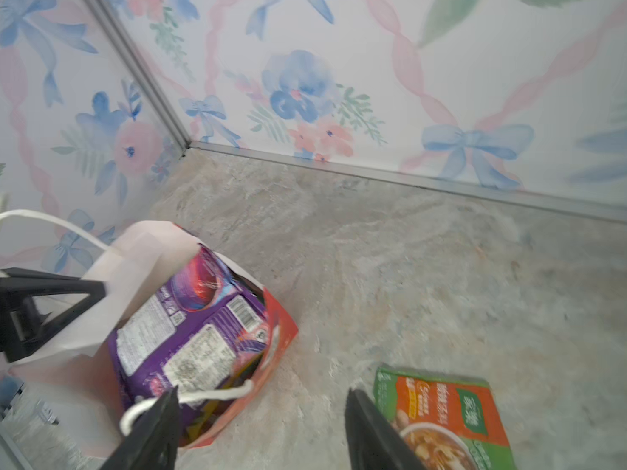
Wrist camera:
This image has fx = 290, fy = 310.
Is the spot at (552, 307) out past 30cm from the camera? yes
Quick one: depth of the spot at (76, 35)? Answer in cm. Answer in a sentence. From where the picture was taken, the spot at (76, 35) is about 50.5cm away.
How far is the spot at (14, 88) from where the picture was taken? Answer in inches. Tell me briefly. The camera is separated from the spot at (14, 88) by 16.9in.
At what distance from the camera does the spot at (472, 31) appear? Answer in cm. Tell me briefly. Measured from the camera, the spot at (472, 31) is 40.4cm away.
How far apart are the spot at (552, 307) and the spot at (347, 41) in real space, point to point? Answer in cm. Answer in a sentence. The distance from the spot at (552, 307) to the spot at (347, 41) is 45.3cm.
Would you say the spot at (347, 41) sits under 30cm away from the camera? no
